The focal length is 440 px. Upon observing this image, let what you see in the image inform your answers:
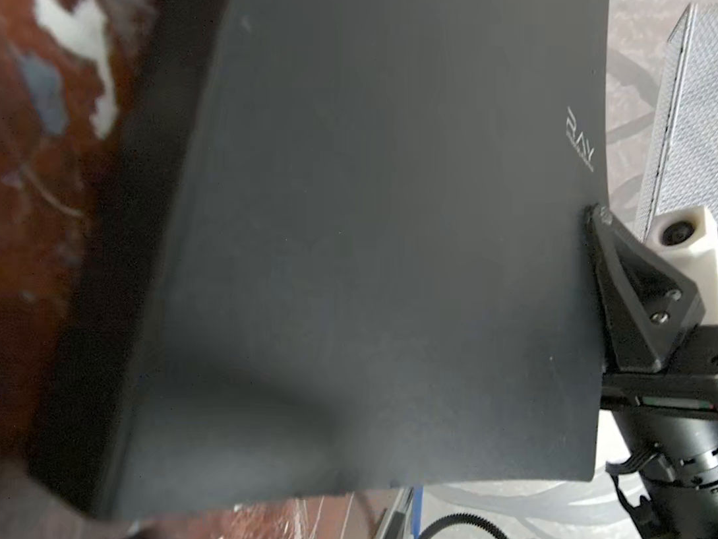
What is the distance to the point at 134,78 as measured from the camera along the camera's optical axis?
0.230 ft

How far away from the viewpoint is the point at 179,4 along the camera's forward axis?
72mm

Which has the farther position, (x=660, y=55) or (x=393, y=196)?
(x=660, y=55)

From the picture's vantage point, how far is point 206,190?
2.58 inches

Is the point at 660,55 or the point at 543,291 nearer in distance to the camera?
the point at 543,291

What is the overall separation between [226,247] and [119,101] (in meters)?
0.025

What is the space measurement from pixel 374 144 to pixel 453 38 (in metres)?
0.051

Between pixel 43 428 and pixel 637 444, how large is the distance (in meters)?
0.288

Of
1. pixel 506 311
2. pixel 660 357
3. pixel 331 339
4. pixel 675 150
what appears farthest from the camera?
pixel 675 150

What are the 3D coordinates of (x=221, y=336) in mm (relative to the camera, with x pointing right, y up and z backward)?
(-21, -10, -67)

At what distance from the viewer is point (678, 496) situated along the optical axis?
0.809 ft

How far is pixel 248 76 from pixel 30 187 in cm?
3.4

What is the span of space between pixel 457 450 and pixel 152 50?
11.6 centimetres

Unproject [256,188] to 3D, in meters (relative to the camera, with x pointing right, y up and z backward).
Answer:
(-0.017, 0.012, -0.073)

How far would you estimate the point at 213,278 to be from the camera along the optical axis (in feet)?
0.218

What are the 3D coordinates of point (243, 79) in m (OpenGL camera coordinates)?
(-0.018, 0.027, -0.072)

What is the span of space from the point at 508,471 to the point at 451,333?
64 mm

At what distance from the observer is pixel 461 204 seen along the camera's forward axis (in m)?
0.132

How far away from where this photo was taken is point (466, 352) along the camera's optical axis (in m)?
0.133

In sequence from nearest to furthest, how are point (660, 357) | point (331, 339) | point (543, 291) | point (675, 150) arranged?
point (331, 339) → point (543, 291) → point (660, 357) → point (675, 150)

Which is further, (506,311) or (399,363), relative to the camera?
(506,311)

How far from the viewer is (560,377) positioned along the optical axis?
0.192m

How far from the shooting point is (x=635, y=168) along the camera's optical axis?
1.800ft
